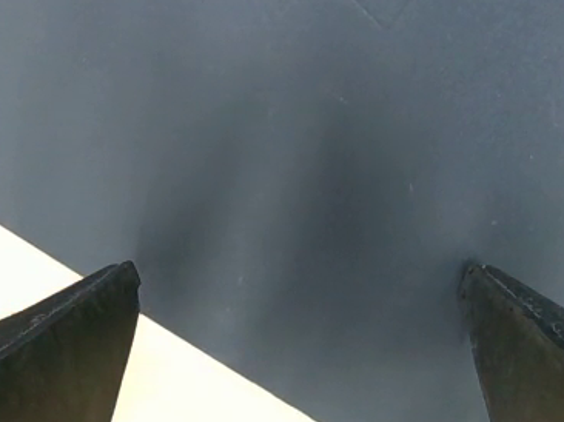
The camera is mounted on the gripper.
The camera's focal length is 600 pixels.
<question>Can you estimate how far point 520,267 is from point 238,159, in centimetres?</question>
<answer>Roughly 8 cm.</answer>
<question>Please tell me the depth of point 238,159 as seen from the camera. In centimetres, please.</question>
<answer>About 15 cm.</answer>
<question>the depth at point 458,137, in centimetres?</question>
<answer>14 cm from the camera.</answer>
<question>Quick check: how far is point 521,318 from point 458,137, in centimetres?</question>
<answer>Somewhere around 5 cm.</answer>
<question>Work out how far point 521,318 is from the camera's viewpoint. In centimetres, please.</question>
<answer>About 11 cm from the camera.</answer>
